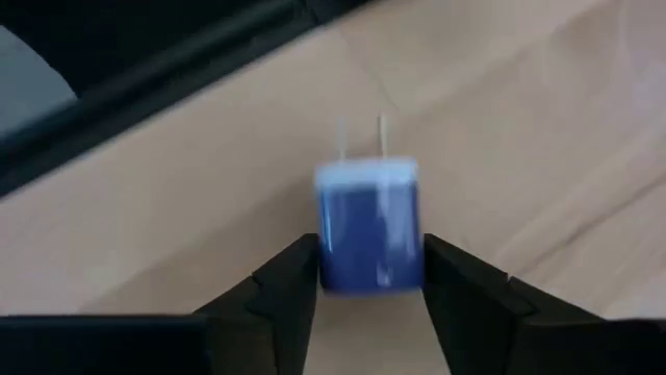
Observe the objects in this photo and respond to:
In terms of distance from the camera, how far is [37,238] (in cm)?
10.6

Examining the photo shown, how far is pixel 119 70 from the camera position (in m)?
0.111

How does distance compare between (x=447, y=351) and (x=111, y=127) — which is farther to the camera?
(x=111, y=127)

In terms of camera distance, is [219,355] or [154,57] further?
[154,57]

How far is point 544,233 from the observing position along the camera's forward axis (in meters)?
0.115

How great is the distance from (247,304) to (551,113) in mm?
121

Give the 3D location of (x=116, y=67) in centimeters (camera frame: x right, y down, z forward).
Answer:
(-7.3, -4.1, 11.1)

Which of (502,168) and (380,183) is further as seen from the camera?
(502,168)

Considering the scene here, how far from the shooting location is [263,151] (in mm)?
113

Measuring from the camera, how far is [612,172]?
12.0cm

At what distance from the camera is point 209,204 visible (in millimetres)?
110

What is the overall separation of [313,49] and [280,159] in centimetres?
4.1

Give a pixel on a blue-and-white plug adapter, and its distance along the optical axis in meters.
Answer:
(370,225), 0.090 meters

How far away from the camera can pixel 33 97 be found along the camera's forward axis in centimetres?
10.9

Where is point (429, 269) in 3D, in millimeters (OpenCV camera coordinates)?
(26, 22, 93)

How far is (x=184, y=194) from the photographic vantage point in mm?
110

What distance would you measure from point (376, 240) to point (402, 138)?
43 millimetres

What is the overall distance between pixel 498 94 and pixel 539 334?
9.3 cm
